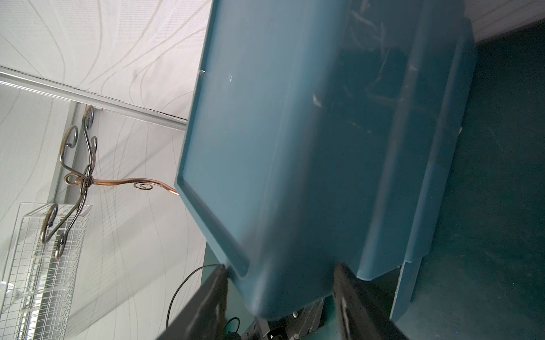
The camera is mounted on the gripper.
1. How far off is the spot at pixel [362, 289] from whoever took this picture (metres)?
It's roughly 0.076 metres from the lens.
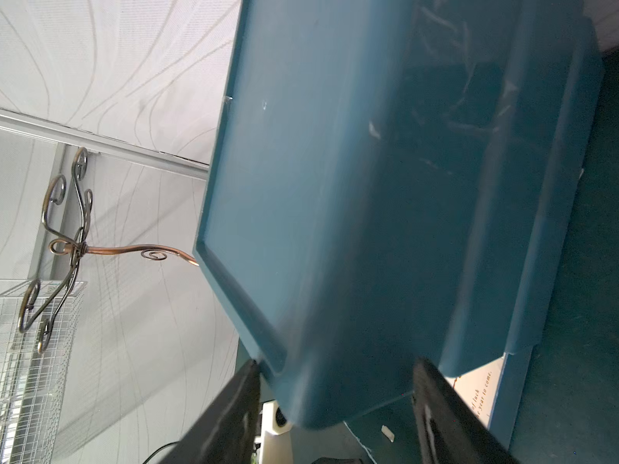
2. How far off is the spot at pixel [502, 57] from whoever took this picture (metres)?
It's roughly 0.091 metres from the lens.
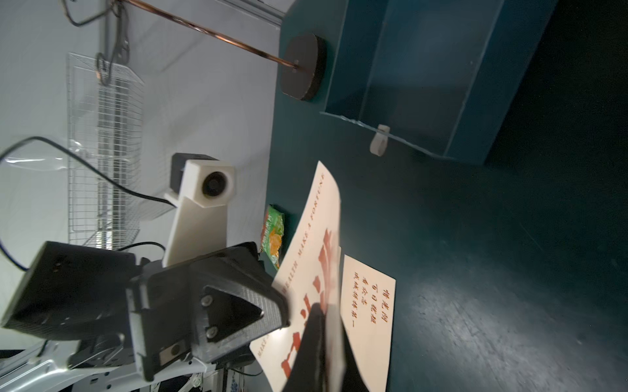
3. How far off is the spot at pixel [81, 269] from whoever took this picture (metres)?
It's roughly 0.180 metres from the lens.
